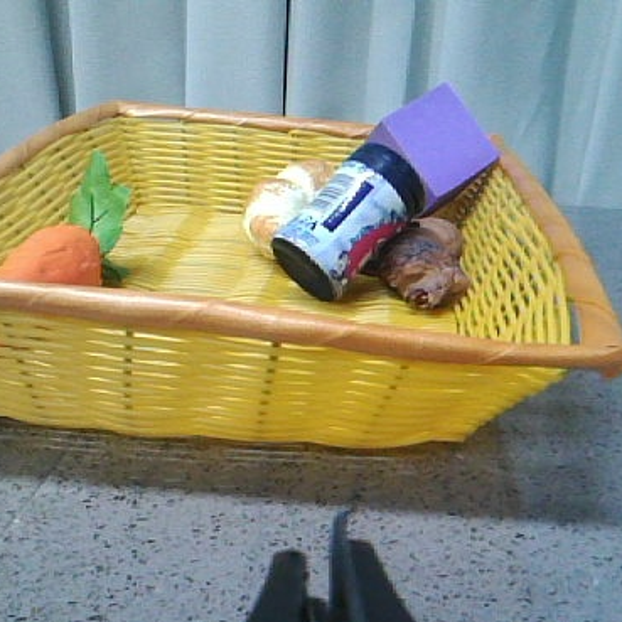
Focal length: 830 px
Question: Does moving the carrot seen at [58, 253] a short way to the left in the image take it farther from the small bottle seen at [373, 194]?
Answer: yes

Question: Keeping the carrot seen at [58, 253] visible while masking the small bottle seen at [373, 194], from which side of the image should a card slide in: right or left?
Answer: right

